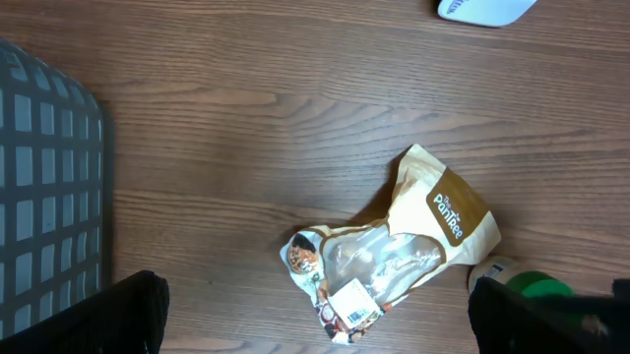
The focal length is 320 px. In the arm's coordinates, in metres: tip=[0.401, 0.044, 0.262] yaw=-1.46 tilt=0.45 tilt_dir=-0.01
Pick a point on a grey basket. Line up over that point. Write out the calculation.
Grey basket: at (51, 112)
Going straight down, the gripper lands at: (302, 205)
Error right in the picture: about -0.187 m
Error up in the picture: about 0.079 m
Picture right, in the arm's axes = (cos(yaw), sin(yaw)) = (cos(-1.46), sin(-1.46)) = (0.111, -0.994)
Picture up, in the arm's axes = (-sin(yaw), cos(yaw)) = (0.994, 0.111)
Move = error right * picture right + error up * picture up = -0.187 * (0.111, -0.994) + 0.079 * (0.994, 0.111) = (0.058, 0.195) m
Target = tip + move = (0.401, 0.044) + (0.058, 0.195) = (0.459, 0.239) m
Distance to move = sqrt(0.058^2 + 0.195^2) = 0.203 m
Lined up already (within 0.02 m)? 0.203 >= 0.02, so no
